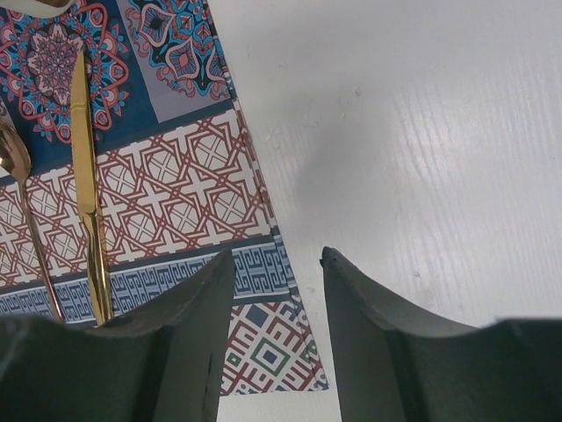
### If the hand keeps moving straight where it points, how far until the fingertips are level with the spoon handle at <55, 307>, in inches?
1.8 in

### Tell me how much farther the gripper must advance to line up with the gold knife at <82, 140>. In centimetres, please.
11.3 cm

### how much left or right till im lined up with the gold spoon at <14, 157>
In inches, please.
left: 7.7 in

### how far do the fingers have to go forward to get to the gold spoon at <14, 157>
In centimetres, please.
10.9 cm

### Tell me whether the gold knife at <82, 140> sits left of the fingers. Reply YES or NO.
YES

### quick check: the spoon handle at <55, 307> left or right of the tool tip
left

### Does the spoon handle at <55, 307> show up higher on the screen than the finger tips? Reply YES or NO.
NO

